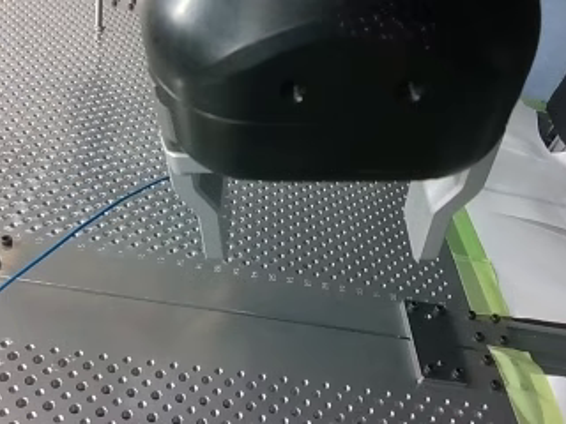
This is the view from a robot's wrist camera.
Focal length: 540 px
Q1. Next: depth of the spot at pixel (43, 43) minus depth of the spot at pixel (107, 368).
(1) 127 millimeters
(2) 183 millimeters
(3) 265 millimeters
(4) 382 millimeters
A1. (4) 382 millimeters

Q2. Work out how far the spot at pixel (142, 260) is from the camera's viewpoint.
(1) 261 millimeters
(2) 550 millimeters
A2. (2) 550 millimeters

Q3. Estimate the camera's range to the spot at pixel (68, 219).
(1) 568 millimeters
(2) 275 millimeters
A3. (1) 568 millimeters

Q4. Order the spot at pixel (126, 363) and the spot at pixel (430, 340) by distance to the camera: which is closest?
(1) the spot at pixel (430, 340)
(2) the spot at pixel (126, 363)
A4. (2) the spot at pixel (126, 363)

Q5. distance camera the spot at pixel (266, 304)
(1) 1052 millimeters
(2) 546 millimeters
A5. (2) 546 millimeters

